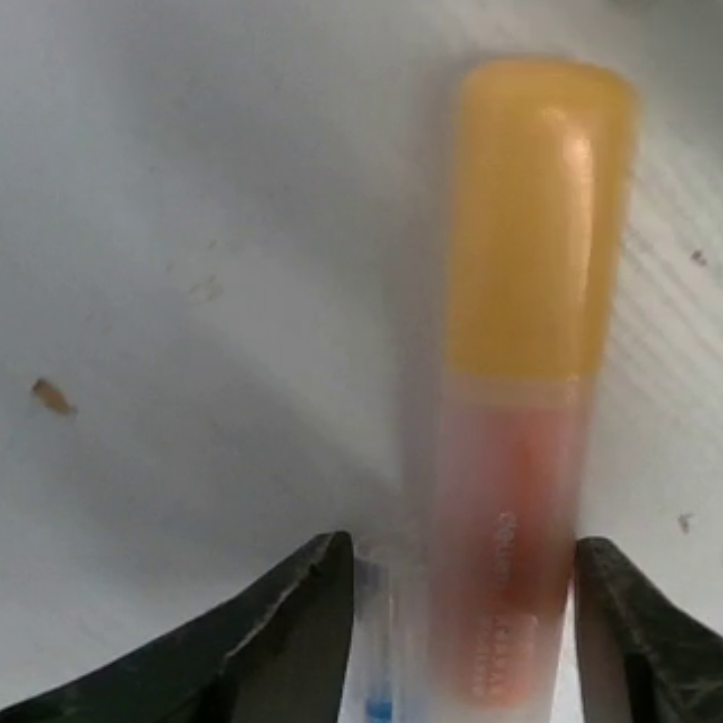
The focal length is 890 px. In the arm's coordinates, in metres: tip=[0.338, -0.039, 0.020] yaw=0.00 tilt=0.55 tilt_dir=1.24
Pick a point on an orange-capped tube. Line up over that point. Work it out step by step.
Orange-capped tube: pixel (546, 125)
Where the gripper would land: (460, 553)
Error right in the image ≈ 0.011 m
Error up in the image ≈ 0.068 m
Image right, in the arm's axes = (cos(yaw), sin(yaw)) = (cos(0.00), sin(0.00)) = (1.000, 0.000)
Image up, in the arm's axes = (-sin(yaw), cos(yaw)) = (0.000, 1.000)
Move = error right × image right + error up × image up = 0.011 × (1.000, 0.000) + 0.068 × (0.000, 1.000) = (0.011, 0.068) m
Target = tip + move = (0.338, -0.039) + (0.011, 0.068) = (0.349, 0.029) m
Length of the move = √(0.011² + 0.068²) = 0.069 m
Lined up before moving (within 0.02 m)? 0.069 ≥ 0.02, so no
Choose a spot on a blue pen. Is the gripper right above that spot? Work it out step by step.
Blue pen: pixel (386, 593)
Where the gripper would land: (460, 553)
Error right in the image ≈ -0.012 m
Error up in the image ≈ -0.010 m
Image right, in the arm's axes = (cos(yaw), sin(yaw)) = (cos(0.00), sin(0.00)) = (1.000, 0.000)
Image up, in the arm's axes = (-sin(yaw), cos(yaw)) = (0.000, 1.000)
Move = error right × image right + error up × image up = -0.012 × (1.000, 0.000) + (-0.010) × (0.000, 1.000) = (-0.012, -0.010) m
Target = tip + move = (0.338, -0.039) + (-0.012, -0.010) = (0.326, -0.049) m
Length of the move = √((-0.012)² + (-0.010)²) = 0.016 m
Lined up (within 0.02 m)? 0.016 < 0.02, so yes
